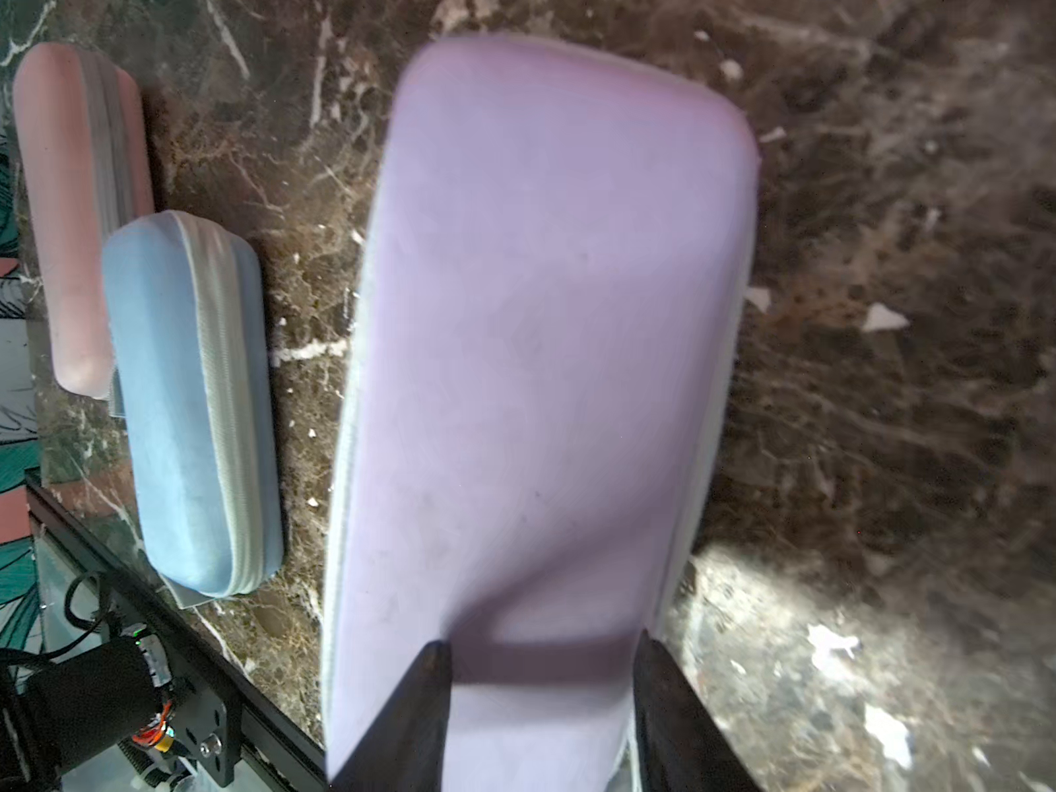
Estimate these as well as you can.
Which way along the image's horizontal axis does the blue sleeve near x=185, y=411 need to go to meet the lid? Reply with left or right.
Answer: right
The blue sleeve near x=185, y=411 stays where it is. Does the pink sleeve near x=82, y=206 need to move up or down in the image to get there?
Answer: down
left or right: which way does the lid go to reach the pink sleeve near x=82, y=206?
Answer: left
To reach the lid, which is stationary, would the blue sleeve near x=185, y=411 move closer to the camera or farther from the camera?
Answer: closer
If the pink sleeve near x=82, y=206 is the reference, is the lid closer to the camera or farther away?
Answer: closer
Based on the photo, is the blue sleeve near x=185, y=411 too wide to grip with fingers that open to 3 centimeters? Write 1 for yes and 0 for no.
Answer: 1
